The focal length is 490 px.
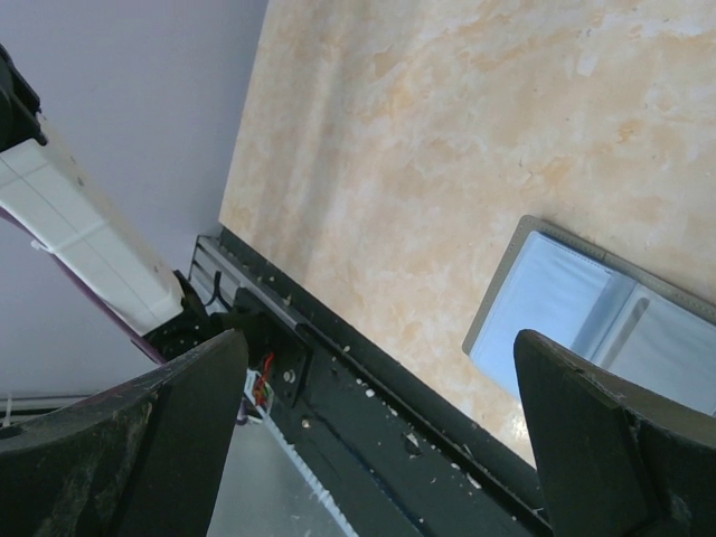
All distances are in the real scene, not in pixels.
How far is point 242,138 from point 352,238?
1.104 ft

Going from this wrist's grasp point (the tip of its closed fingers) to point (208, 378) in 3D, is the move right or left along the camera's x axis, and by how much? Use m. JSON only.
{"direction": "left", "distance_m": 0.043}

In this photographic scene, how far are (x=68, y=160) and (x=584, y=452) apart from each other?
0.394m

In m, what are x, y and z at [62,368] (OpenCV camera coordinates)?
(-0.452, 0.154, 0.770)

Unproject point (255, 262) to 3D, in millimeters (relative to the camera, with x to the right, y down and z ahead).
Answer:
(-137, -8, 668)

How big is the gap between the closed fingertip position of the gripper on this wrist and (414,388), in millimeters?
254

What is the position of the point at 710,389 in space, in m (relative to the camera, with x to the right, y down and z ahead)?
(0.162, 0.056, 0.208)

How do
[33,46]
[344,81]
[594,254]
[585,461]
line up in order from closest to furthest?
[585,461] → [594,254] → [344,81] → [33,46]

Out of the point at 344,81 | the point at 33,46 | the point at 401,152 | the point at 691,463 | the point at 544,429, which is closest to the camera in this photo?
the point at 691,463

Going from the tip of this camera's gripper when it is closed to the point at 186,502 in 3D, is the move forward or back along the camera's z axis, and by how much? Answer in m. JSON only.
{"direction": "back", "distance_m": 0.043}

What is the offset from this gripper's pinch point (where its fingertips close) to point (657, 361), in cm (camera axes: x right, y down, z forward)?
(14.2, 2.5, 8.0)

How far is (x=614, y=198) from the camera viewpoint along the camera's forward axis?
267 millimetres

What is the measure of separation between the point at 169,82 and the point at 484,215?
56.6 centimetres

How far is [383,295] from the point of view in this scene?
16.70 inches

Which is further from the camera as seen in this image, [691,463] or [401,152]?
[401,152]

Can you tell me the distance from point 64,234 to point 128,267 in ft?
0.181

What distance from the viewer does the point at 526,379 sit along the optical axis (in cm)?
13.3

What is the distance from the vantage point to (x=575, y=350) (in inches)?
10.32

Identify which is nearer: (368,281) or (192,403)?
(192,403)

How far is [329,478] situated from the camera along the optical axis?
450 mm

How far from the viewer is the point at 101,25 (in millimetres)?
650

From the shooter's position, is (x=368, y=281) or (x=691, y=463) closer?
(x=691, y=463)

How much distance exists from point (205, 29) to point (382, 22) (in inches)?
14.24

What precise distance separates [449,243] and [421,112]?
0.399 ft

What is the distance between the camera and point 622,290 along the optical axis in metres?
0.247

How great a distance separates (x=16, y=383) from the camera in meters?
0.744

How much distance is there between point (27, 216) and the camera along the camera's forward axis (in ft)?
1.203
